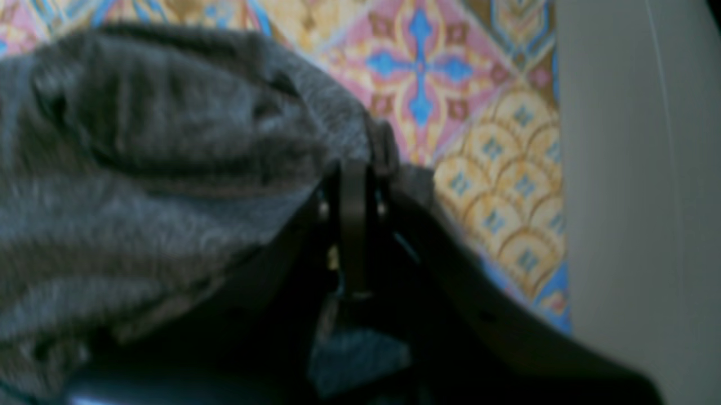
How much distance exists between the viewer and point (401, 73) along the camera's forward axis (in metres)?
0.165

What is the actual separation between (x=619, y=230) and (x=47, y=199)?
0.914 ft

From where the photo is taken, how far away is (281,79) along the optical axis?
0.442 feet

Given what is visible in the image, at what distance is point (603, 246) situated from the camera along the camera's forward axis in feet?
0.559

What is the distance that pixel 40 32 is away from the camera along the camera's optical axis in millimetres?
142

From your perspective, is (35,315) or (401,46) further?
(401,46)

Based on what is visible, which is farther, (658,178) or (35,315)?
(658,178)

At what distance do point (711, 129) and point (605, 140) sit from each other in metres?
0.082

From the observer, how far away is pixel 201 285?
124mm

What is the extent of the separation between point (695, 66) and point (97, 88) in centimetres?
33.4

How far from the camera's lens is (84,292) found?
0.121 metres

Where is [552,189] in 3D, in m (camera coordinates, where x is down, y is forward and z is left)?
(-0.008, 0.170, -0.106)

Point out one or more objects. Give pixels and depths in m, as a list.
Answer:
- t-shirt [141, 140]: 0.127 m

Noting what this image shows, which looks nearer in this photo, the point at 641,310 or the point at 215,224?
the point at 215,224

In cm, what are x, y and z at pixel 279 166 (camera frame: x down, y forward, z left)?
(-1.6, 13.4, 3.5)

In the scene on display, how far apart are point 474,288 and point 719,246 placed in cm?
22.7

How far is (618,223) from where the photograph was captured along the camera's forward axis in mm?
173

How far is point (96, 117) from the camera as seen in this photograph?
0.410 feet
